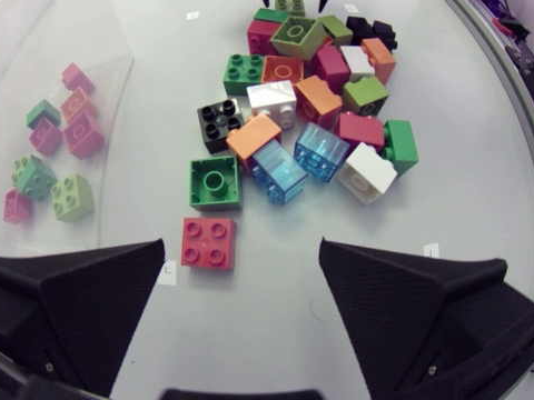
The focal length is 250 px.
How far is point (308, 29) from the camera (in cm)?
17.4
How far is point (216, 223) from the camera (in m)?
0.153
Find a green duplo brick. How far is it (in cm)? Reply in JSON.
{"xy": [366, 92], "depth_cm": 15.9}
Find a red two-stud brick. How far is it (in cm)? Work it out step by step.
Location: (208, 232)
Edges: (182, 241), (233, 244)
Apparent span = √((233 − 182)² + (244 − 241)²) = 51 px
Actual span ≈ 3.3 cm
Depth = focal length × actual span / apparent span = 250 × 3.3 / 51 = 16.2 cm
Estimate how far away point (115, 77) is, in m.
0.208
